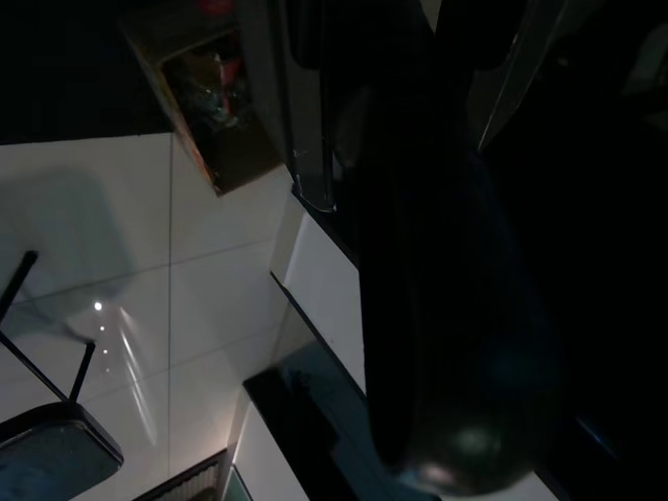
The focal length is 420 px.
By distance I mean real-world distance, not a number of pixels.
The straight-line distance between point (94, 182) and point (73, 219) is 3.3 inches.
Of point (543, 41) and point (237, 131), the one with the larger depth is point (237, 131).
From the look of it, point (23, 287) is 31.3 inches from the camera.
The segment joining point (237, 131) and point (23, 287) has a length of 20.1 inches.
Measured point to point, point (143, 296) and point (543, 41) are 41.2 inches apart.
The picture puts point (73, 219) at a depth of 30.7 inches.
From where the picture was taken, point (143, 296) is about 38.7 inches away.
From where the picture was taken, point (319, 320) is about 42.8 inches away.
